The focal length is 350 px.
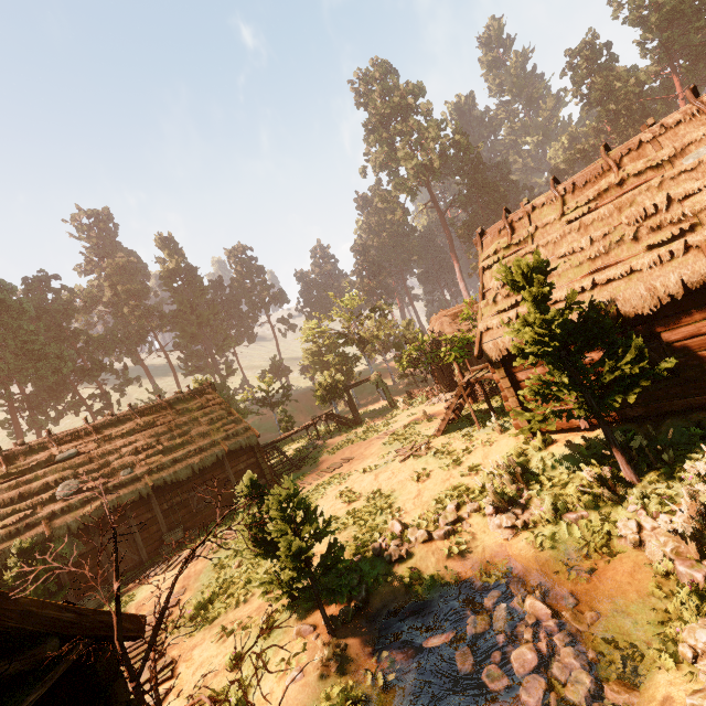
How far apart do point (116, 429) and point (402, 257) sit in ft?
204

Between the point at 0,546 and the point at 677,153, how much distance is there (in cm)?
2744

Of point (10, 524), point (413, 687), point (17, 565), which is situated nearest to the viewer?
point (413, 687)

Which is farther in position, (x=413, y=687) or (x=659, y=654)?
(x=413, y=687)

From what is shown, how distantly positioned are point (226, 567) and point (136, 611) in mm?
3259

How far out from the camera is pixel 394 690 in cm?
695

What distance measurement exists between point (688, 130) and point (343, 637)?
16471mm

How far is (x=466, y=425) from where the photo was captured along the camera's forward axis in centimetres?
1666

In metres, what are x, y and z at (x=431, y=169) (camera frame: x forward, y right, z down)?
(60.22, 13.46, -31.33)

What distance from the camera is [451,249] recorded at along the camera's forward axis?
65.7 meters

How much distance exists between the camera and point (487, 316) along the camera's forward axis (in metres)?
13.1

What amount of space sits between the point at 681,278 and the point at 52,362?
4984 centimetres

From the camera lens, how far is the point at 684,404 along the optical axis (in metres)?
9.40

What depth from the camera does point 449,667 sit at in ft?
23.5

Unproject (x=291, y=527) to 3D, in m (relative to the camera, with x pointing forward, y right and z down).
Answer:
(8.40, -1.46, 4.16)

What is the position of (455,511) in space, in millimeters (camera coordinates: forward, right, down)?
(11008, 3182, 4936)

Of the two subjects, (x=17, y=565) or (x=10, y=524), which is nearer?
(x=17, y=565)

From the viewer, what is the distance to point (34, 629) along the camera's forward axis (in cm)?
386

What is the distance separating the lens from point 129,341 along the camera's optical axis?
167 ft

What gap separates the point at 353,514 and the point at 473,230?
57.6m

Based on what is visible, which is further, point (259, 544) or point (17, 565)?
point (17, 565)

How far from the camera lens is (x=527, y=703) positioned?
226 inches

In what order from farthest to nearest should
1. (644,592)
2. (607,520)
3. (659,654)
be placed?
(607,520) > (644,592) > (659,654)
